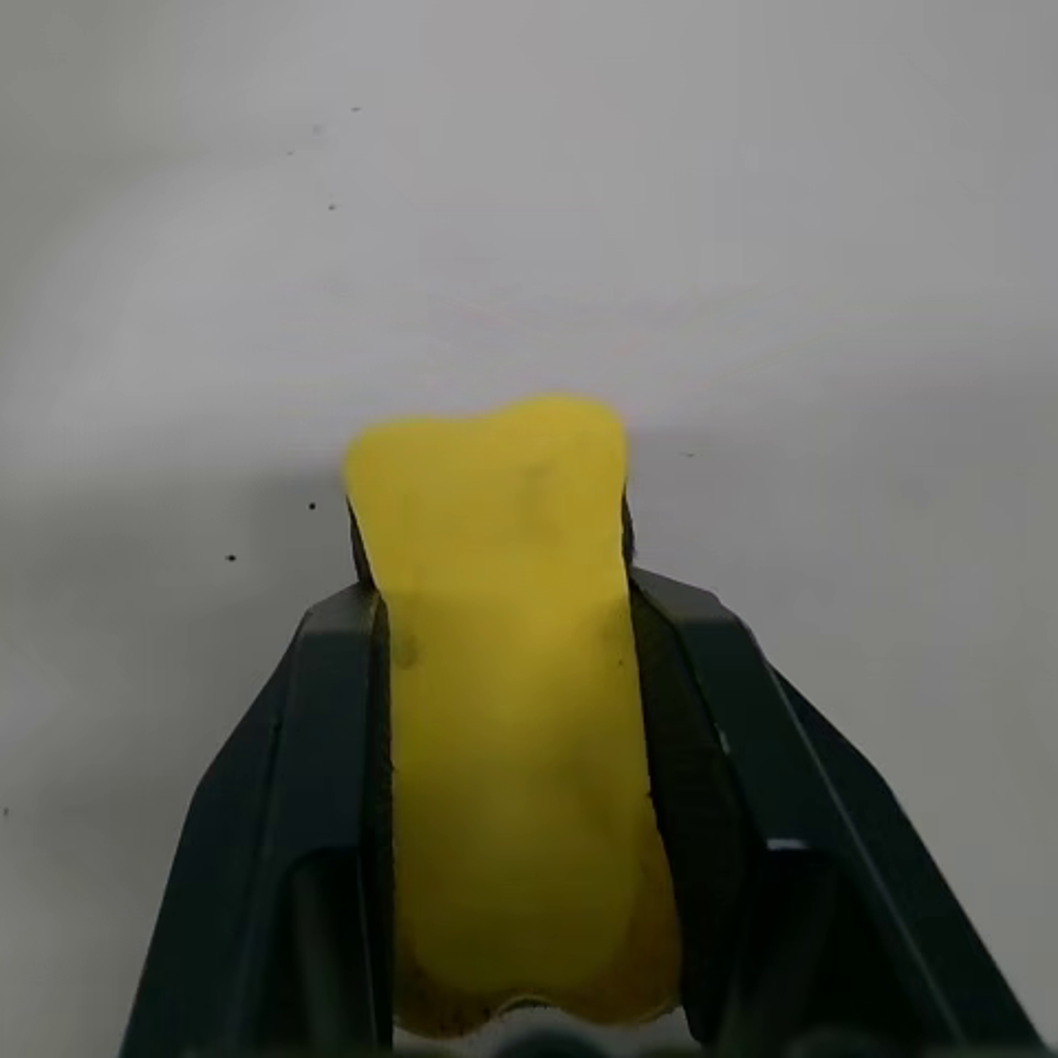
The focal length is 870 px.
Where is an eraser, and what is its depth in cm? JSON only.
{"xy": [503, 726], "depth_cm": 8.5}
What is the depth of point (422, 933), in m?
0.077
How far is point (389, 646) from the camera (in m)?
0.089
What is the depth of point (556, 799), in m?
0.082
